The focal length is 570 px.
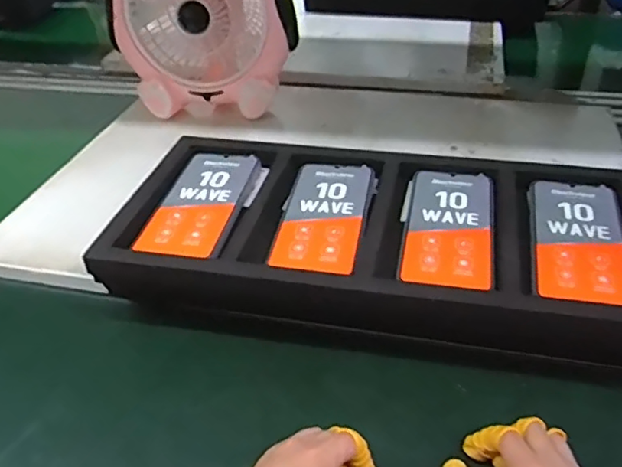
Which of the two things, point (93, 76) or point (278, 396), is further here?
point (93, 76)

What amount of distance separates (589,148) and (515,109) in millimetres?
123

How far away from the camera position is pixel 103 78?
3.376ft

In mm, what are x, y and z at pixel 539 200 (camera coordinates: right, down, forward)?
(220, -32, 542)

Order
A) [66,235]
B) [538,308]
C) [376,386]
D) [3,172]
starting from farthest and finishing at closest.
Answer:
[3,172], [66,235], [376,386], [538,308]

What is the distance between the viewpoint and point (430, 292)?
0.449m

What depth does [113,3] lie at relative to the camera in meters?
0.756

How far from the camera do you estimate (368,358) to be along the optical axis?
48.8 centimetres

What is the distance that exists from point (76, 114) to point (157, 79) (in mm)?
238

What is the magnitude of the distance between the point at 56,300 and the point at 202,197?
7.03 inches

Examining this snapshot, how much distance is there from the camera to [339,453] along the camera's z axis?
38.2 cm

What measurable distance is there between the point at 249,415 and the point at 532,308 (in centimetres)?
23.3

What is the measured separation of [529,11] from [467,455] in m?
0.946

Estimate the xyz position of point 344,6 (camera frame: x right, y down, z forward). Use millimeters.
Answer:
(69, -461, 1162)

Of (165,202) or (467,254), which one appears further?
(165,202)

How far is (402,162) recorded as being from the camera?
0.592 m

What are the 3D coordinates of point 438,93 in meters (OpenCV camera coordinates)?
(0.195, -0.215, 0.871)

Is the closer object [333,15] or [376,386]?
[376,386]

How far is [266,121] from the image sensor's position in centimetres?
82.6

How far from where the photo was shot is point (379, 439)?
0.439 m

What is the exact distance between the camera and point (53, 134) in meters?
0.971

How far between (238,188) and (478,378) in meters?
0.295

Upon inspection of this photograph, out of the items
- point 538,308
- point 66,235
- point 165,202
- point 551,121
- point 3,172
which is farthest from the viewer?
point 3,172
